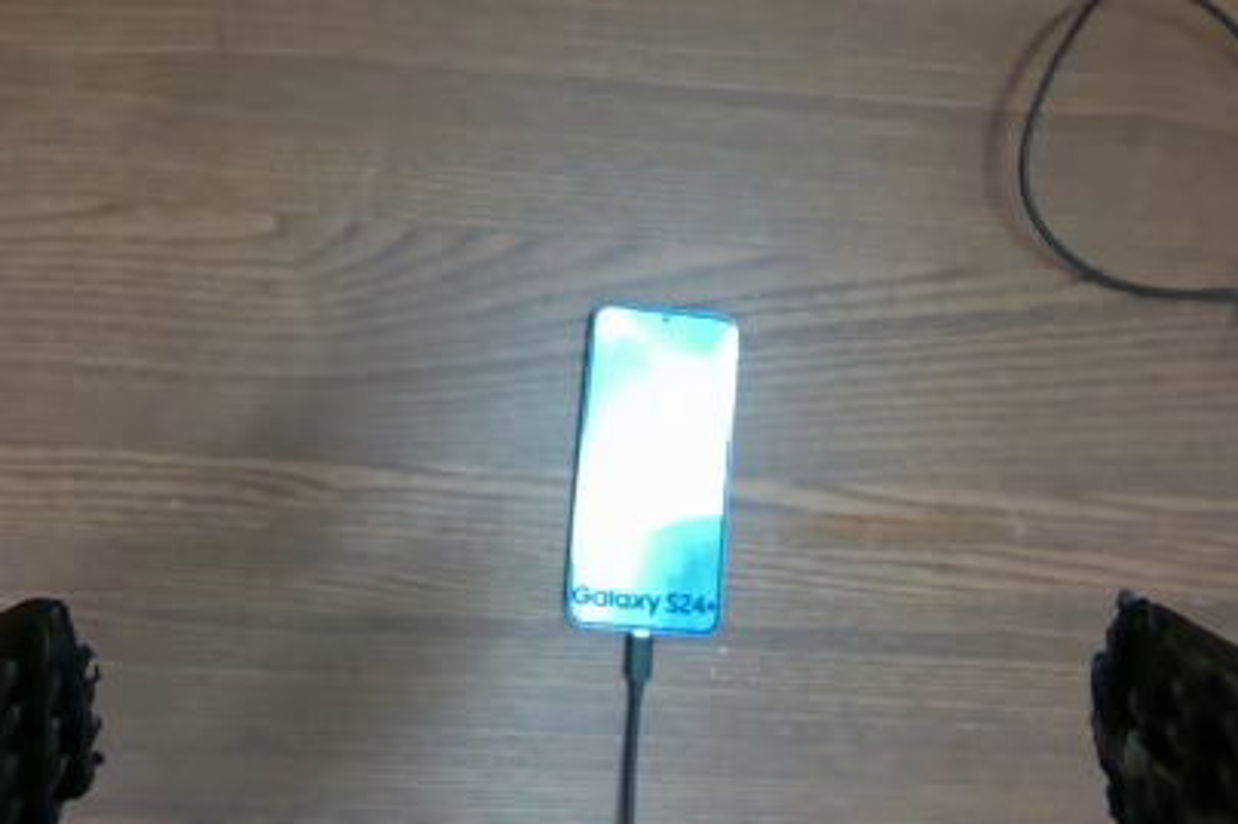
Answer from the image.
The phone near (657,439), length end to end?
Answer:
Approx. 0.156 m
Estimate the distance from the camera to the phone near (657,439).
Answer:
Approx. 0.496 m
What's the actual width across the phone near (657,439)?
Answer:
Approx. 0.075 m
